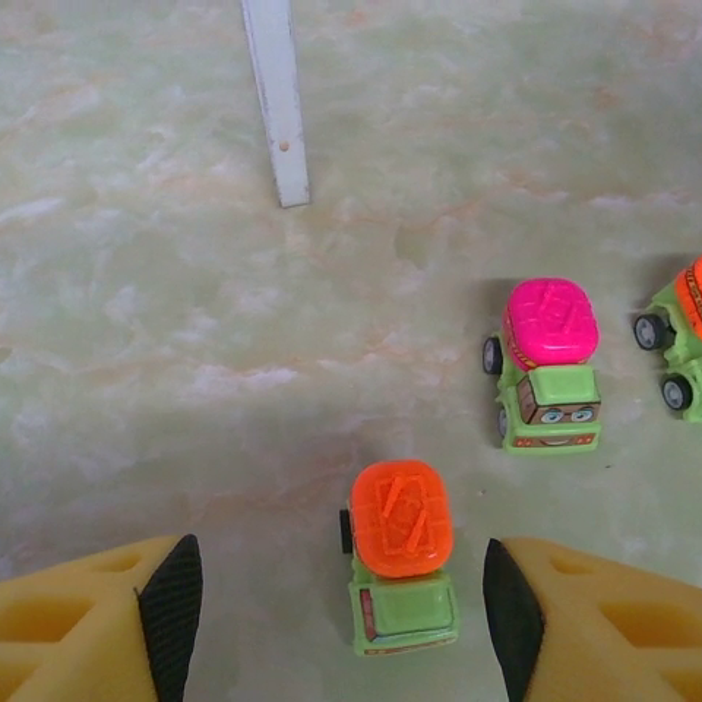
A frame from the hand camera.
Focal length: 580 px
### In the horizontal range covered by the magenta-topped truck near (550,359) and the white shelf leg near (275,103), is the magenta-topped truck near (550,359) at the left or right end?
right

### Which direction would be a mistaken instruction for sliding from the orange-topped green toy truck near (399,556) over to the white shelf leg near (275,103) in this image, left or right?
right

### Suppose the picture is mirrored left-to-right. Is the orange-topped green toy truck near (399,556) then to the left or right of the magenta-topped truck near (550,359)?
right

